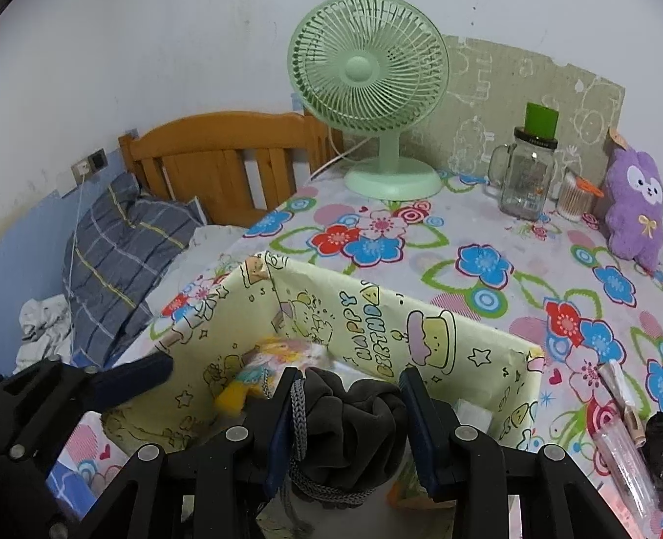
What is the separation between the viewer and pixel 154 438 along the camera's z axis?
139 mm

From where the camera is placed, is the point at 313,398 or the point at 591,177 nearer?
the point at 313,398

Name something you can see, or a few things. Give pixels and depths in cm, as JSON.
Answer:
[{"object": "box", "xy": [401, 316], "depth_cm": 16.8}]

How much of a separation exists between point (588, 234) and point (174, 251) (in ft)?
3.157

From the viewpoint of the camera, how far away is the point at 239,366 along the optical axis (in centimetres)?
20.8

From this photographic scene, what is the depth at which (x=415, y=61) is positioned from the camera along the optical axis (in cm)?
29.3

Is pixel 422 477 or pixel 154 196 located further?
pixel 154 196

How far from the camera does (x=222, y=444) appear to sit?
7.0 cm

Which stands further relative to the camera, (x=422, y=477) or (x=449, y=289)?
(x=449, y=289)

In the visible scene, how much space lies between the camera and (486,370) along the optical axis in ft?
0.493

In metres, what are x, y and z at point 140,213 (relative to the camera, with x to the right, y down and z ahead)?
(-0.653, -0.207, 0.870)

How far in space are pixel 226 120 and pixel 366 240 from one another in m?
0.570

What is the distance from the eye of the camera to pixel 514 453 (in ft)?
0.205

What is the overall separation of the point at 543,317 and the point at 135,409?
1.196ft

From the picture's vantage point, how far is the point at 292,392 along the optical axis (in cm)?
9.5

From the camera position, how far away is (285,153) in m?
0.693

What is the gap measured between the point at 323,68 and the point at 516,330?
38.8 centimetres

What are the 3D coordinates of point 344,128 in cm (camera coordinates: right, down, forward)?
(1.6, -20.6, 40.5)
